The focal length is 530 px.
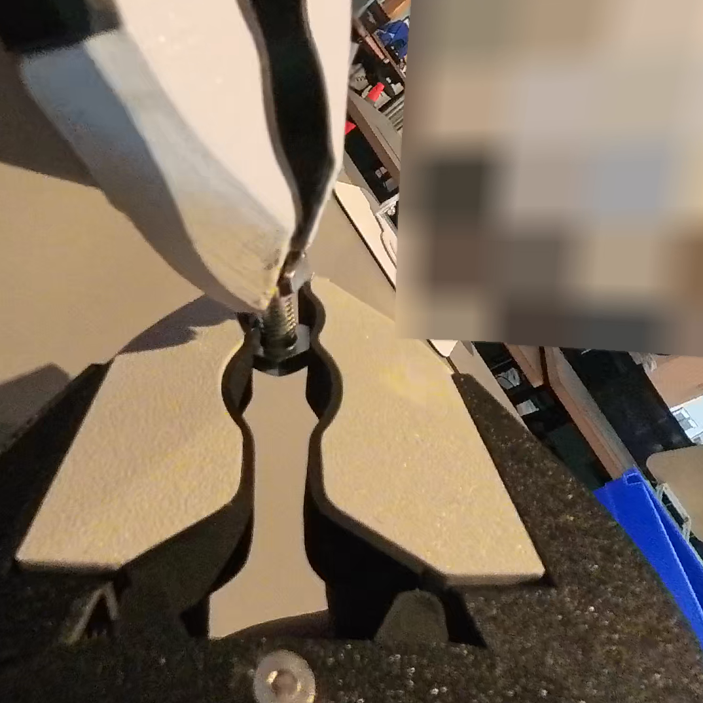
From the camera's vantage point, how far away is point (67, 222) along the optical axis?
0.632 feet

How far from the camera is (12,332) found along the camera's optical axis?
0.489 ft

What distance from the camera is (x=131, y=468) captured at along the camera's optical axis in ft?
0.234

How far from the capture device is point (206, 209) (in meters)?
0.069

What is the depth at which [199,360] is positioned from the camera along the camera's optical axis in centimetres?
9.1

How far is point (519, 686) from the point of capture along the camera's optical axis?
0.054m

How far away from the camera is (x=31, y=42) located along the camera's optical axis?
4.6 cm

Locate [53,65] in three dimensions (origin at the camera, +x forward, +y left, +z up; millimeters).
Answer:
(48, 31, 30)

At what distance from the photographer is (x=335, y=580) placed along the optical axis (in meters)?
0.078

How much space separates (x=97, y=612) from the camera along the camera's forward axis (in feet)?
0.193
